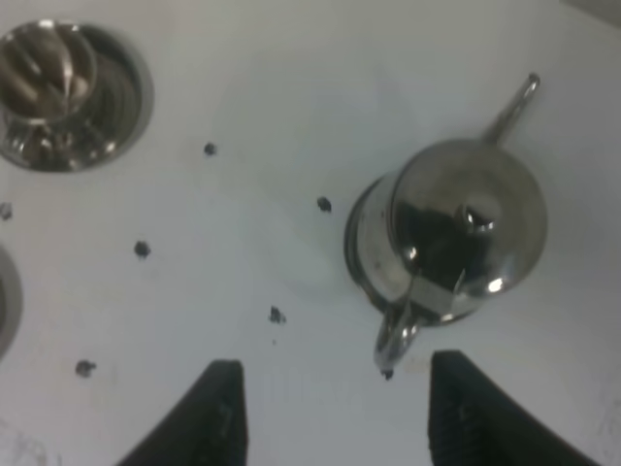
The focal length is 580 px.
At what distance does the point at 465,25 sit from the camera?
38.9cm

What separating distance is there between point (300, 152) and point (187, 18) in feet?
0.372

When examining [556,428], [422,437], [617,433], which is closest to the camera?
[617,433]

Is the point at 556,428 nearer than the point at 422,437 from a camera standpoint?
Yes

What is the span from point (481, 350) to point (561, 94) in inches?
6.89

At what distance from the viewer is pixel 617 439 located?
3.70 inches

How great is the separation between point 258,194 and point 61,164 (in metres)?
0.114

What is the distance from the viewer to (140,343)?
0.332 metres

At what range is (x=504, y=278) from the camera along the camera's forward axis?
0.256 metres

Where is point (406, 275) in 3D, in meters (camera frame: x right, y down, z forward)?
(0.044, 0.017, 0.264)

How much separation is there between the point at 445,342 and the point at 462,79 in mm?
169

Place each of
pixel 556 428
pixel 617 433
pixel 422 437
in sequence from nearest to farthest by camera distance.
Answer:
pixel 617 433, pixel 556 428, pixel 422 437

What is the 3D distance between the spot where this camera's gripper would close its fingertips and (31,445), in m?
0.056

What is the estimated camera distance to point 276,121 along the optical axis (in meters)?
0.366

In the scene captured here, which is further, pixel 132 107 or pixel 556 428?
pixel 132 107

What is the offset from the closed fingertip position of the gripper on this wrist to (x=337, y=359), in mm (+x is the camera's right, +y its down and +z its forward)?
(11, 40, 218)

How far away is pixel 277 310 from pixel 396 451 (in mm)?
103

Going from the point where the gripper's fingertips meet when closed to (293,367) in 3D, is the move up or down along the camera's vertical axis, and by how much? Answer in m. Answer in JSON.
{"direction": "down", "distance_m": 0.044}

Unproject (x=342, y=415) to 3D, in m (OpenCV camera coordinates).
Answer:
(0.019, 0.101, 0.331)

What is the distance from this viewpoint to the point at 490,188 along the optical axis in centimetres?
25.7

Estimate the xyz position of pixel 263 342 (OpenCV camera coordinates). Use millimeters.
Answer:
(-26, 61, 337)

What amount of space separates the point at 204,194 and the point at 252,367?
10.6 centimetres

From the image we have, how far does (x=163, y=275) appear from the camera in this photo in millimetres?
341

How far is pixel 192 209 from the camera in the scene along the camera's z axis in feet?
1.150

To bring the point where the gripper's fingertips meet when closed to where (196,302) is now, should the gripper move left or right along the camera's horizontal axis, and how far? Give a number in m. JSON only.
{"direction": "left", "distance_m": 0.070}

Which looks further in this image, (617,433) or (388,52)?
(388,52)

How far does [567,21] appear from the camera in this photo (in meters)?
0.395
